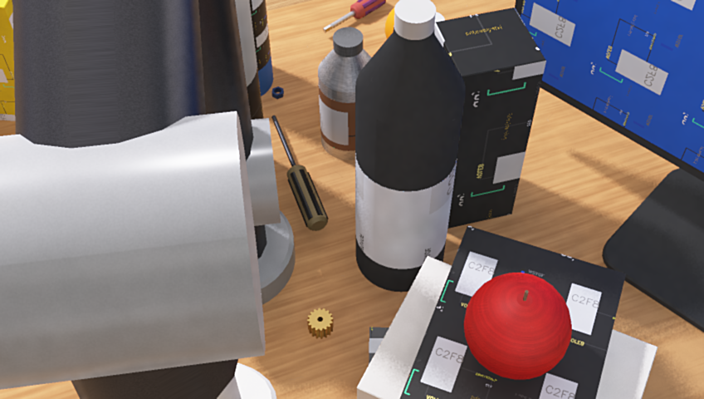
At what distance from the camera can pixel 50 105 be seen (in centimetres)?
31.5

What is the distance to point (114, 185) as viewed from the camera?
29.7 centimetres

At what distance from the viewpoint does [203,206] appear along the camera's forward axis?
29.7 cm

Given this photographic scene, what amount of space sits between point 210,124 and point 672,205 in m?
0.702

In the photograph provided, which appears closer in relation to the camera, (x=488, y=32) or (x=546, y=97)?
(x=488, y=32)

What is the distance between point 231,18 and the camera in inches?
24.66

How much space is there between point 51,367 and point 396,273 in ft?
1.788

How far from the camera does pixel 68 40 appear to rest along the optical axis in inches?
12.44

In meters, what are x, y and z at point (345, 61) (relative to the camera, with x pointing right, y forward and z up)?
(-0.006, 0.873, 0.136)

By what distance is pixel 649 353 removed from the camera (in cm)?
70.2

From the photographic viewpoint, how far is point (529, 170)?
3.126 feet

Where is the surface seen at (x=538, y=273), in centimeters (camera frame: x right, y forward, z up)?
(15.1, 71.5, -6.0)

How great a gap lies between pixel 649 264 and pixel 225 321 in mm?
652

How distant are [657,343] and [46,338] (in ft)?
2.153

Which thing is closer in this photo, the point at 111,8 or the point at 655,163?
the point at 111,8

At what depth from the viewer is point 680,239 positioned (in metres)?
0.882

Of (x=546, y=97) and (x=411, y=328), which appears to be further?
(x=546, y=97)
